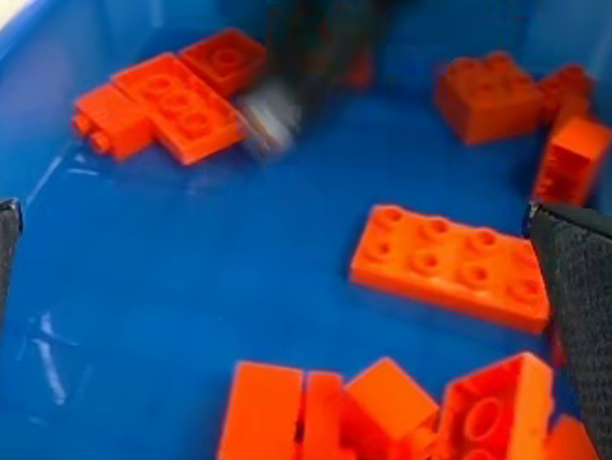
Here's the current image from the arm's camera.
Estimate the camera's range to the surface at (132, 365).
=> 22.5cm
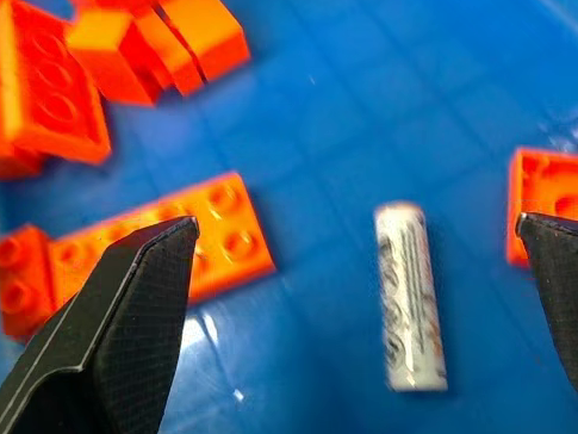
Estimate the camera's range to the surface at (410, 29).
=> 17.0cm
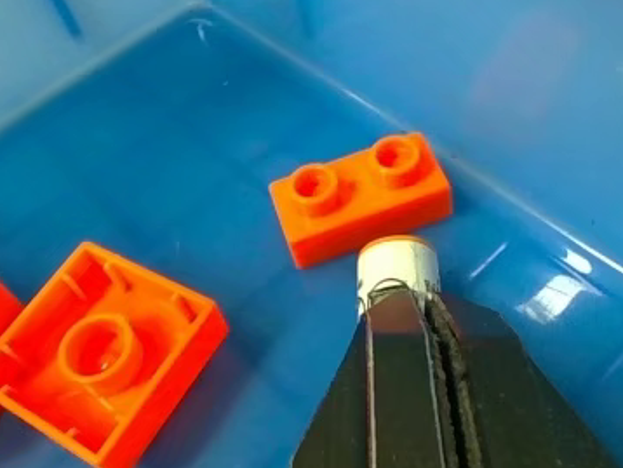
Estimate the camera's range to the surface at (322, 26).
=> 15.9cm
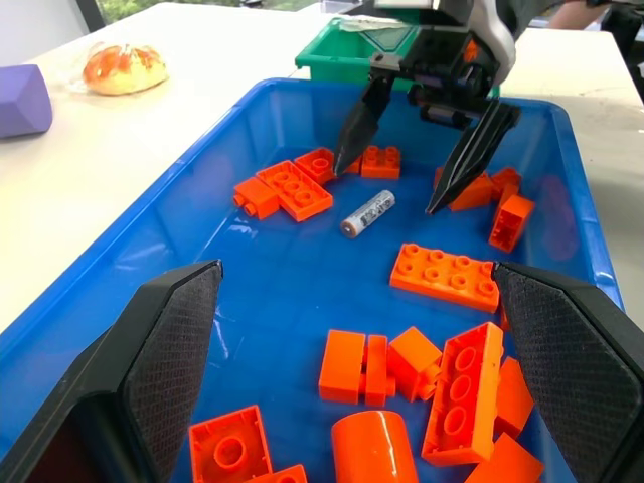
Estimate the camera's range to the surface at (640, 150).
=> 34.6cm
